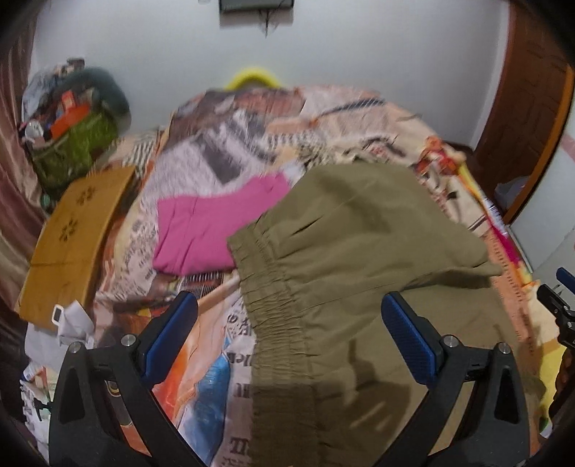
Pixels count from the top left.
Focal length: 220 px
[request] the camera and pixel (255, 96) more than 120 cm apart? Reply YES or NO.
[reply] NO
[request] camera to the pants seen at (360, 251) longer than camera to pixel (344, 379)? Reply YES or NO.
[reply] YES
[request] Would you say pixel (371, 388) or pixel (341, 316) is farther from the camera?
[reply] pixel (341, 316)
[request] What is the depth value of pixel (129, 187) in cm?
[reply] around 51.6 cm
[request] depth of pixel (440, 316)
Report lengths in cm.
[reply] around 18.5 cm
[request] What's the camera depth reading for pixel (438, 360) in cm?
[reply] around 5.6 cm
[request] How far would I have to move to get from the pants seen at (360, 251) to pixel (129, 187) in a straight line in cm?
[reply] around 62.5 cm
